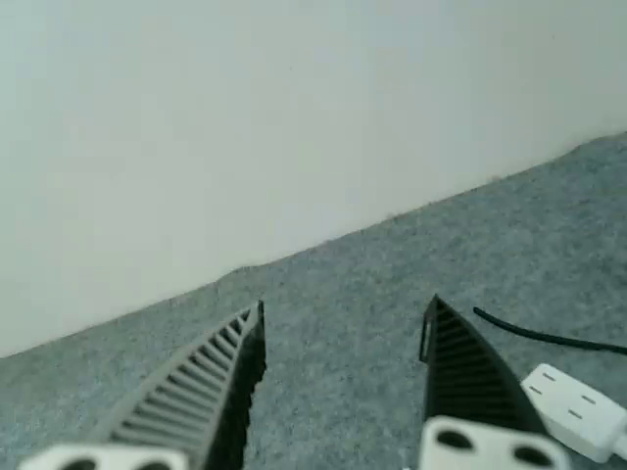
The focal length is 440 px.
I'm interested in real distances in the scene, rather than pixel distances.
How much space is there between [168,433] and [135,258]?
1.483 feet

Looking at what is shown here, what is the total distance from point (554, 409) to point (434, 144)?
0.310 metres

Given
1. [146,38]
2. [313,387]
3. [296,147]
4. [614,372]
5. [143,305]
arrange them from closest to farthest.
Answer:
[614,372]
[313,387]
[146,38]
[296,147]
[143,305]

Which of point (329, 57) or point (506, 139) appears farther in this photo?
point (506, 139)

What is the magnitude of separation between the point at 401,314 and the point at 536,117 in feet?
0.914

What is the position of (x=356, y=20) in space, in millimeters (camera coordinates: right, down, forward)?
(42, -202, 415)

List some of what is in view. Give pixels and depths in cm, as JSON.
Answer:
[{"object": "white outlet socket", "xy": [578, 405], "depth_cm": 23.2}, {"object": "white wall", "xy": [293, 117], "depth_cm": 44.7}]

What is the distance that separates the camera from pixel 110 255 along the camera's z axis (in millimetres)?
493

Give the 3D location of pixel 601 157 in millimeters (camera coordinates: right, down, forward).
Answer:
(305, -83, 466)

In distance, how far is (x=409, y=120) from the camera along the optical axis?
0.464 meters

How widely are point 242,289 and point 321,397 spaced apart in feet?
0.629

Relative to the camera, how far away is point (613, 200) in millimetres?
400

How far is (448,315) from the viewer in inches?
4.57

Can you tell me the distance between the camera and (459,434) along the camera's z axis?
0.076m

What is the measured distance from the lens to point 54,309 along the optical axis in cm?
51.7

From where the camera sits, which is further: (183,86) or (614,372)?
(183,86)

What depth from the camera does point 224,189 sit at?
0.473m

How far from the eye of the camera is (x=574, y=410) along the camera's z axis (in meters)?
0.231
